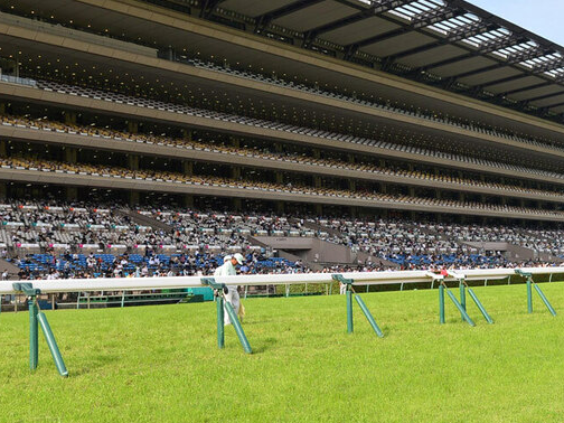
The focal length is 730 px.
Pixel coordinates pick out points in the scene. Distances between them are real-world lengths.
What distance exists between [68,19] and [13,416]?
45.8 meters

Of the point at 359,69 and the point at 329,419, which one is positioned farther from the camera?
the point at 359,69

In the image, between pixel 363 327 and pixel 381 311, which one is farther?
pixel 381 311

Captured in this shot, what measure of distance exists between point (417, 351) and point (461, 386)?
7.56ft

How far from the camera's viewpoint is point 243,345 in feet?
32.6

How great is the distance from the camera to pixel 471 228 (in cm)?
7540

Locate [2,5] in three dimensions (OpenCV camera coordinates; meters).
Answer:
(-17.23, -12.77, 45.38)

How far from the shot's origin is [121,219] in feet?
151

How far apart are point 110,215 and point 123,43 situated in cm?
1147

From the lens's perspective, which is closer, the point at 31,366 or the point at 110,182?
the point at 31,366

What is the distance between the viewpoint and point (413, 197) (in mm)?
73031

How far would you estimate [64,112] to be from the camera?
165 feet

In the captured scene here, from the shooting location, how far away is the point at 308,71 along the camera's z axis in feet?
196

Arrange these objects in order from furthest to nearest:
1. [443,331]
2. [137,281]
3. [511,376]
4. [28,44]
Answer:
[28,44] → [443,331] → [137,281] → [511,376]

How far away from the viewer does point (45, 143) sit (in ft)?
158

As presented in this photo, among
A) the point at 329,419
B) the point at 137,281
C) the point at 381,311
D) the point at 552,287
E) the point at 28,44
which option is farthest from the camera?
the point at 28,44

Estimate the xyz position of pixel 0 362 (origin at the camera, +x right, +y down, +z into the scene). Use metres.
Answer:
(-3.30, 1.76, 8.78)

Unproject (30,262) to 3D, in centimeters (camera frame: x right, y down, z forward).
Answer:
(-1192, 240, 3529)

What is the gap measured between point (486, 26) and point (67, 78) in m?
31.4

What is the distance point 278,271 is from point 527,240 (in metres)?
43.4

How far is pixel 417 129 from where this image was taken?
70.4m

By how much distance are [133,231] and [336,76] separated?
82.6 feet

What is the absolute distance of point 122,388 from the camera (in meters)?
7.32
